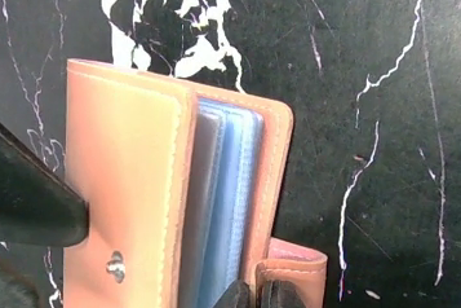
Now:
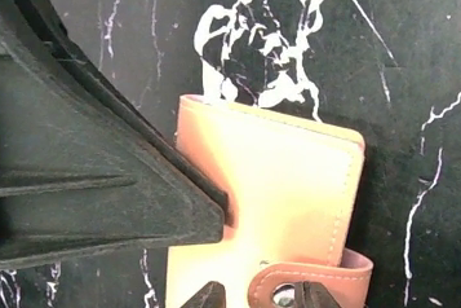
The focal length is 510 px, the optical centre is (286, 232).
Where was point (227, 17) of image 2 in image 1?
out of view
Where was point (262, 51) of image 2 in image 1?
[179, 12]
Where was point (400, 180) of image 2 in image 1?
[334, 158]
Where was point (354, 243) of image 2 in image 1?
[283, 231]
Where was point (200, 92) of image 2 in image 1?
[109, 60]
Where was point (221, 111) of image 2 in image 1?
[129, 78]
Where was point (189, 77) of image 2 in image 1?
[96, 43]
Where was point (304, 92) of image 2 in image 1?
[225, 59]
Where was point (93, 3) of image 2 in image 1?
out of view
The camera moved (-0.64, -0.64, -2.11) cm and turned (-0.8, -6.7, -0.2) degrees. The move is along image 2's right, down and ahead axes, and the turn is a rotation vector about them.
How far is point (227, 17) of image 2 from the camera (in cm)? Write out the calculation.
Match in image 1: out of view, so can't triangulate
Estimated depth ≈ 18.6 cm
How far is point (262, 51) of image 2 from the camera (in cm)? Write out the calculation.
Match in image 1: (179, 12)
Lens distortion: small
Without the rotation = (179, 12) rotated by (0.8, 6.7, 0.2) degrees = (240, 7)
Disparity in y = 7 - 51 = -44 px
Pixels from centre = 7 - 232 = -225 px
Depth = (focal length × move down - pixels from centre × move ahead) / disparity = (510 × (-0.64) - (-225) × (-2.11)) / (-44) = (-326.4 - 474.75) / (-44) = -801.15 / (-44) = 18.2 cm
